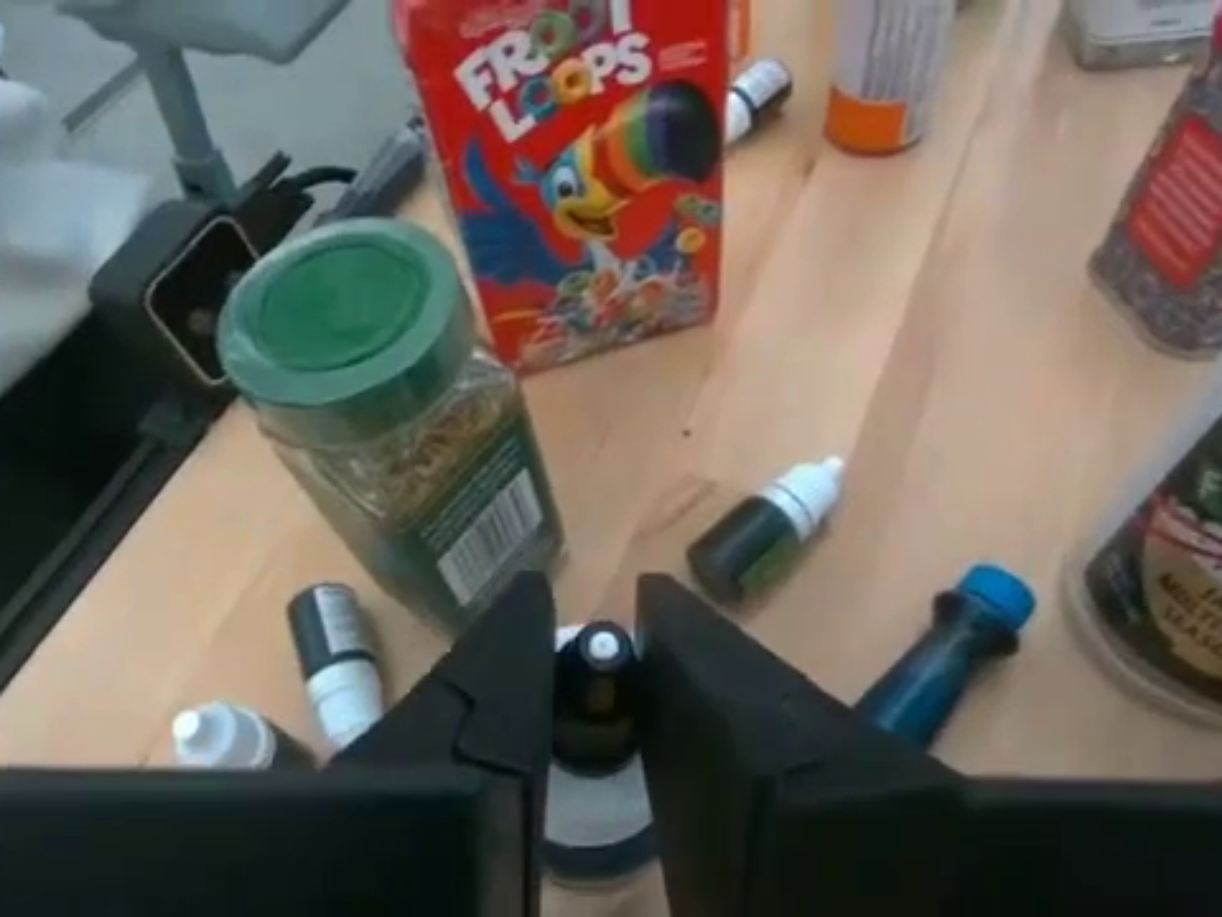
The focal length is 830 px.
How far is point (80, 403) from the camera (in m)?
0.619
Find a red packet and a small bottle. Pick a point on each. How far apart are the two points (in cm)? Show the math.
Red packet: pixel (568, 85), depth ~ 19.5 cm
Small bottle: pixel (744, 551), depth ~ 20.3 cm
Offset in the image plane ~ 11.9 cm
Depth offset = 20.3 - 19.5 = 0.8 cm
Distance = sqrt(offset in the image plane**2 + depth offset**2) = sqrt(11.9**2 + 0.8**2) = 11.9 cm
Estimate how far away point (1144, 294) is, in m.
0.231
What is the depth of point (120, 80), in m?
2.009
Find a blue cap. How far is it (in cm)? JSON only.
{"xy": [994, 587], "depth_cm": 18.7}
